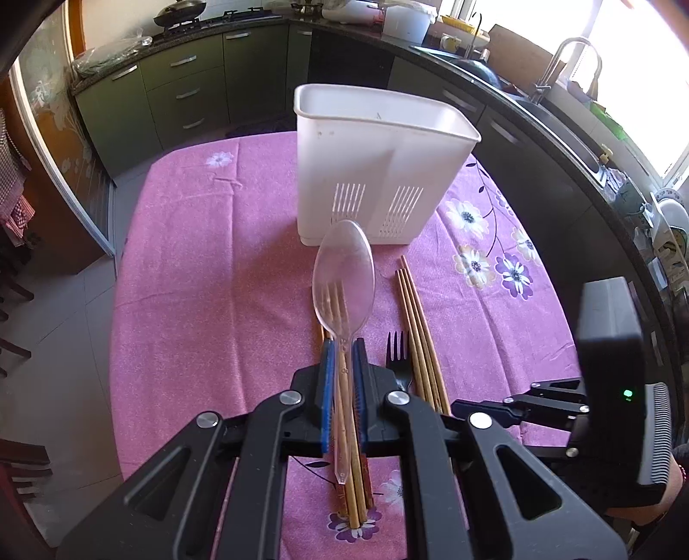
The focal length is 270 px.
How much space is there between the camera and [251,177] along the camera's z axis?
0.324m

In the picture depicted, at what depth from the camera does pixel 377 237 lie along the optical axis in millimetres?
279

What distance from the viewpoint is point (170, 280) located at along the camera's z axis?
0.795 feet

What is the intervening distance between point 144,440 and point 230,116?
1.770 m

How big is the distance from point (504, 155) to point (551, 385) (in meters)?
0.700

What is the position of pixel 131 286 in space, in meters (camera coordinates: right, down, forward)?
(-0.238, 0.005, 0.230)

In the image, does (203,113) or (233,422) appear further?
(203,113)

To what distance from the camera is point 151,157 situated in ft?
3.970

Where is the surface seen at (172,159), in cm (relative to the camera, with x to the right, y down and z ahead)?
(-27.5, -19.9, 33.1)

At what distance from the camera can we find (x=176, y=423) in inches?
7.09

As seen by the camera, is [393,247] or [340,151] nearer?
[340,151]

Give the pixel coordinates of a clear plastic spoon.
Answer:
(343, 276)

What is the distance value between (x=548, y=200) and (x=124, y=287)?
2.949ft

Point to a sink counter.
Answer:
(547, 115)

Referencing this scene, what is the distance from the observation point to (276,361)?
0.225m

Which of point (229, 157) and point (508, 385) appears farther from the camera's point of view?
point (229, 157)

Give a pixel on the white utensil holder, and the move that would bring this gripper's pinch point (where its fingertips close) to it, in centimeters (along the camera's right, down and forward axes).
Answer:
[379,166], offset (2.9, -12.3, 5.7)

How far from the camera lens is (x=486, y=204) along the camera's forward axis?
0.371 metres

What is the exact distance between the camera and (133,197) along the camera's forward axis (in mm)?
1144
